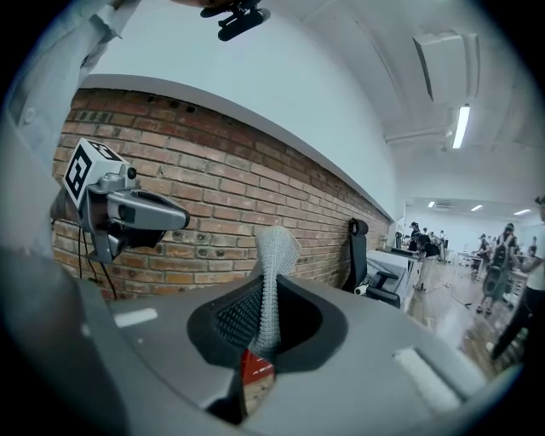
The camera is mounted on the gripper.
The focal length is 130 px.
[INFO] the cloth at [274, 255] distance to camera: 87 mm.
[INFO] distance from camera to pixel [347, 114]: 874 mm.
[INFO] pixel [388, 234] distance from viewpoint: 2742 mm.
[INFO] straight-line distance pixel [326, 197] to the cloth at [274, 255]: 975 mm.
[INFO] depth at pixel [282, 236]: 101 mm.
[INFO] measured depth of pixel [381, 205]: 1549 mm.
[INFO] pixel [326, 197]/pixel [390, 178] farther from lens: Pixel [390, 178].
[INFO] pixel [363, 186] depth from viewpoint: 1044 mm.
